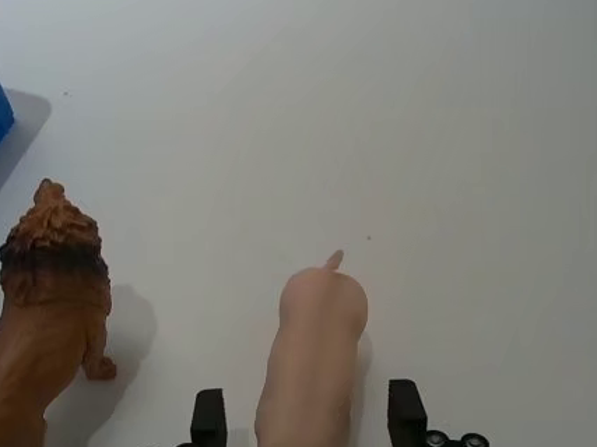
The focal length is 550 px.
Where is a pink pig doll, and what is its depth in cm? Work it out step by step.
Location: (311, 363)
Opposite edges: (264, 381), (354, 397)
Apparent size = √((354 - 264)² + (397 - 381)²) = 91 px
Real size ≈ 2.9 cm
Distance from the camera = focal length × real size / apparent size = 550 × 2.9 / 91 = 17.5 cm
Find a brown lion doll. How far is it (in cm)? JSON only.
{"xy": [44, 334], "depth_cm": 16.2}
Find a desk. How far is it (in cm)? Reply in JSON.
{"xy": [545, 138], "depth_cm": 29.0}
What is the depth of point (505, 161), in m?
0.280
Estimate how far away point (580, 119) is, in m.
0.299
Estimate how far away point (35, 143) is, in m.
0.279
